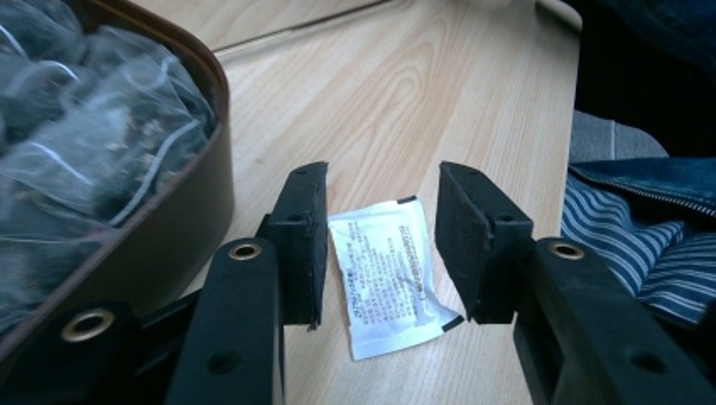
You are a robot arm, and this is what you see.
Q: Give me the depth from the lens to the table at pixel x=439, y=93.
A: 24.6 cm
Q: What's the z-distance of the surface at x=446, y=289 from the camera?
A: 16.8 cm
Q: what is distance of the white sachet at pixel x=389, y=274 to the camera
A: 16.5 cm
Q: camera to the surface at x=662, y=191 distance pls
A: 24.3 cm
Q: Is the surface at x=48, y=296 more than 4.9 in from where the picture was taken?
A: no
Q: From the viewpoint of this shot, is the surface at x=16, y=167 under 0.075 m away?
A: no
